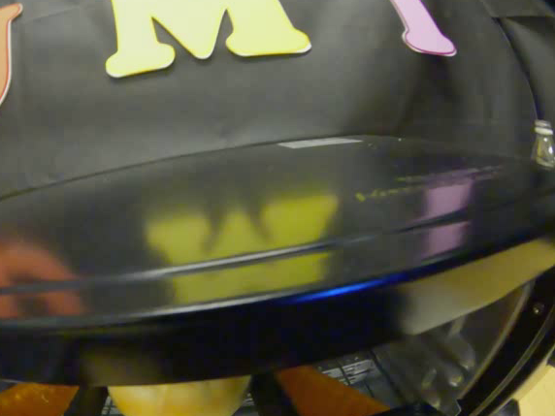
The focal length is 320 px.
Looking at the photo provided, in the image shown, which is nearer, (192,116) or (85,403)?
(85,403)

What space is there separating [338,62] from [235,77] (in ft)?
0.64

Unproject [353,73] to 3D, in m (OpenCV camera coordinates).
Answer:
(0.160, -0.276, 0.515)

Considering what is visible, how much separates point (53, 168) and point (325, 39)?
1.748 ft

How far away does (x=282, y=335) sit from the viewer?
5.0 centimetres

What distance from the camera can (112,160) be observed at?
405mm

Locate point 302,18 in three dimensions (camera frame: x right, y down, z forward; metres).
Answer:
(0.083, -0.394, 0.481)

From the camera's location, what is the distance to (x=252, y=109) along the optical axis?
473mm

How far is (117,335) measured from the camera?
0.136ft

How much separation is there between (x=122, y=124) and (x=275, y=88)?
25.2cm

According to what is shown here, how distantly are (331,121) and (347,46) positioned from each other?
181mm

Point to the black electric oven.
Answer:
[182,236]

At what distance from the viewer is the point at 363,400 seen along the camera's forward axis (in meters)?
0.09

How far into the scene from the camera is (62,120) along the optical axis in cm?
37.4

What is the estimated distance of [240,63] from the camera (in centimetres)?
46.4

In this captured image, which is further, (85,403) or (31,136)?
(31,136)

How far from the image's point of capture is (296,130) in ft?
1.64
